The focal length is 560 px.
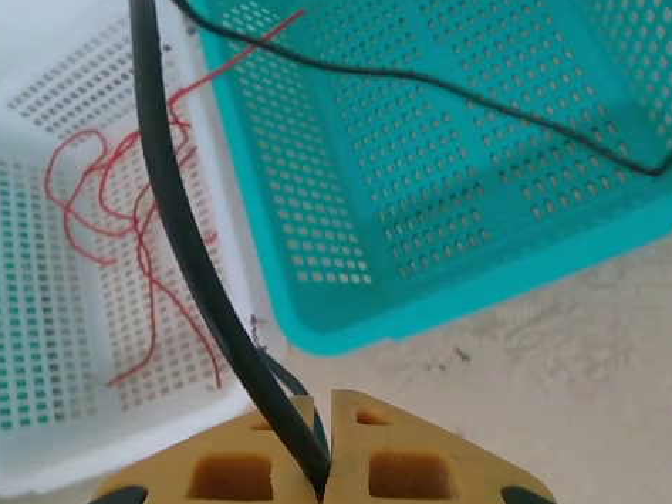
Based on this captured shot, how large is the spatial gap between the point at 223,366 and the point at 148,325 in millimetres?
93

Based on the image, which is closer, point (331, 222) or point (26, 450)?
point (331, 222)

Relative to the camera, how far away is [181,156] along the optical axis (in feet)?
1.662

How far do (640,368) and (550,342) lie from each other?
5.0 centimetres

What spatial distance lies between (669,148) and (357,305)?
207 mm

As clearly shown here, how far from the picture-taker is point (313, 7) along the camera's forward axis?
471mm

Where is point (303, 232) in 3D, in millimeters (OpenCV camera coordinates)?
(-21, -13, 362)

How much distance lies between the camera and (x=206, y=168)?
36.4cm

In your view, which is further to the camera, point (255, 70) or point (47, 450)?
point (47, 450)

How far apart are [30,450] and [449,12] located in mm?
466

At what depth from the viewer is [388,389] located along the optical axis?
39.7 centimetres

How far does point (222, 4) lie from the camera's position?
409 mm

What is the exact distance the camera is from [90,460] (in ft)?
1.206

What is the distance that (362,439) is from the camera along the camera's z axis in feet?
0.253

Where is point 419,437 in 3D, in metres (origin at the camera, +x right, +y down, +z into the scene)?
(0.011, 0.025, 0.077)

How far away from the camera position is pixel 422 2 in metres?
0.425

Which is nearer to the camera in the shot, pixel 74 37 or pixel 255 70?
pixel 255 70

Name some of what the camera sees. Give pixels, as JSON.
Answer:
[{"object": "black cable", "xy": [176, 209]}]
